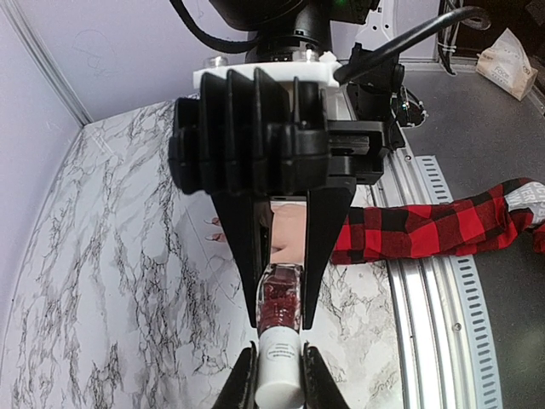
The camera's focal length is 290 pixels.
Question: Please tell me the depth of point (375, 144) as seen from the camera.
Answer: about 12.9 centimetres

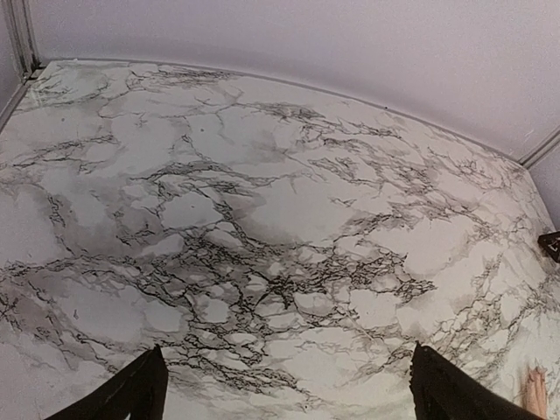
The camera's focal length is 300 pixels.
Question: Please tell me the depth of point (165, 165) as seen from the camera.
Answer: about 29.0 centimetres

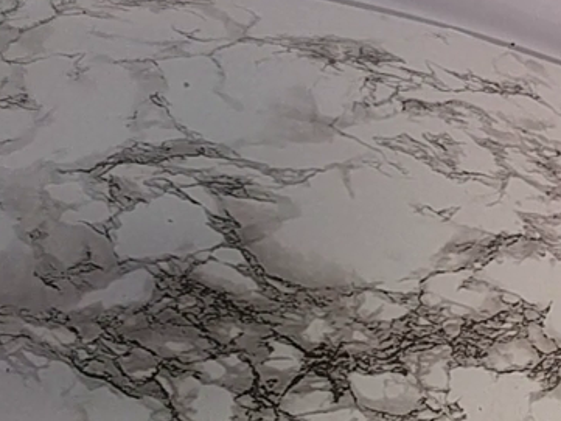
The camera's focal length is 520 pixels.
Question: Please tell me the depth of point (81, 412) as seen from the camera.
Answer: about 22.0 centimetres

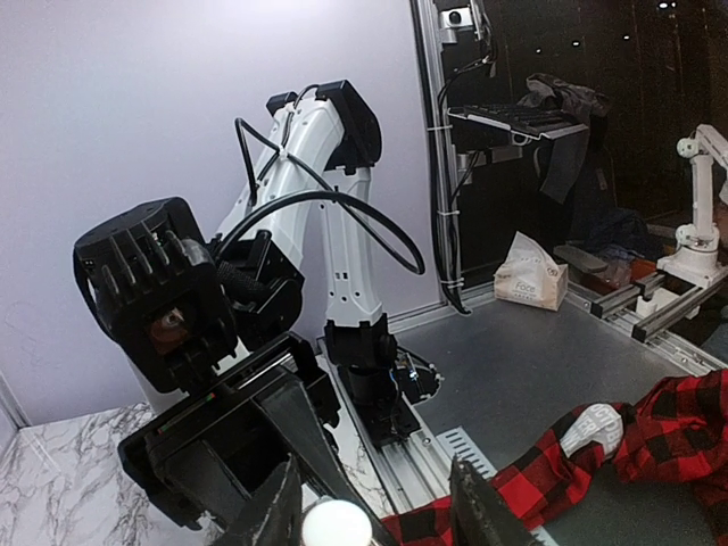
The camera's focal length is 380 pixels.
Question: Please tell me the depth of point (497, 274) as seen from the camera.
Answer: about 76.6 centimetres

